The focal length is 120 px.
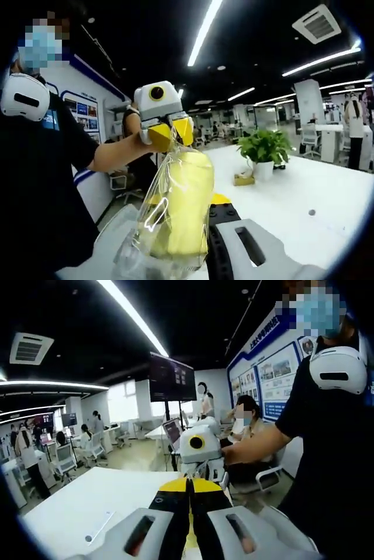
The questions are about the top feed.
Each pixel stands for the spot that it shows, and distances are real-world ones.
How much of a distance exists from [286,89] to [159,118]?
19.293 ft

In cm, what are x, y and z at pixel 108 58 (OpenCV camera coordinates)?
(-159.6, -161.0, 170.9)

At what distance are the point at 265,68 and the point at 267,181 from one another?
3.92 m

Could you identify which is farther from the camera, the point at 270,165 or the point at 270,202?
the point at 270,165

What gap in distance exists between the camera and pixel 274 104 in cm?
427.6

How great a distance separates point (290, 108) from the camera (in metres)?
3.69

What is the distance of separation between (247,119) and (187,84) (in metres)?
2.96

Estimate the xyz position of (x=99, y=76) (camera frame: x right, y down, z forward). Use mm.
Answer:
(-1783, -1253, 1794)

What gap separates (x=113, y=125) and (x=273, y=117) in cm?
554.3

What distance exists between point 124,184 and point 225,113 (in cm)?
485.6

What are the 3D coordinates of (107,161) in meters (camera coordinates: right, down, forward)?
(-0.228, 0.068, 0.295)

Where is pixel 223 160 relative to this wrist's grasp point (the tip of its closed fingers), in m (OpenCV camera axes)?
(0.357, 0.180, 1.096)

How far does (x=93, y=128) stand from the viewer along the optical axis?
164.2 centimetres

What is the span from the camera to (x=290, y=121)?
12.172ft

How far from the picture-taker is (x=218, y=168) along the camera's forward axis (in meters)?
1.04

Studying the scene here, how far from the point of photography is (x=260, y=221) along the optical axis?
1.112 ft

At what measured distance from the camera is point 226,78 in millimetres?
3720

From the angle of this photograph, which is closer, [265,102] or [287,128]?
[287,128]

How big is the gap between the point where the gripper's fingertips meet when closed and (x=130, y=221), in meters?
0.39

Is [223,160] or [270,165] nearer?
[270,165]

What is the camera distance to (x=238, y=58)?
2.59 meters

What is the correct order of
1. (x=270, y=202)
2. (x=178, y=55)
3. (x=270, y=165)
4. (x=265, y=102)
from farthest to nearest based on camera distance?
(x=265, y=102) > (x=178, y=55) > (x=270, y=165) > (x=270, y=202)

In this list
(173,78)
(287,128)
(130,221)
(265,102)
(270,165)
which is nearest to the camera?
(130,221)

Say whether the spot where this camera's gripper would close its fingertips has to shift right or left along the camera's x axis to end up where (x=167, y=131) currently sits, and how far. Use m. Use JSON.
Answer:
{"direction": "left", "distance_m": 0.031}

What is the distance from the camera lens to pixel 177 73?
319.7 centimetres

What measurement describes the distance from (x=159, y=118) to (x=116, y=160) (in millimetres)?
199

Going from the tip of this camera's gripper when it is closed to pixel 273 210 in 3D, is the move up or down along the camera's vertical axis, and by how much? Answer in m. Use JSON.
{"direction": "down", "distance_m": 0.253}
